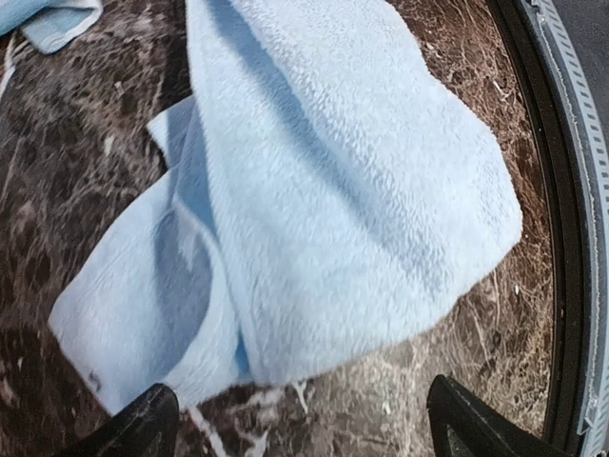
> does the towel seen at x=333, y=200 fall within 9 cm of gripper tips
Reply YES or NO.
YES.
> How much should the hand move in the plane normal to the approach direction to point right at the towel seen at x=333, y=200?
Right 1.0 cm and up 4.9 cm.
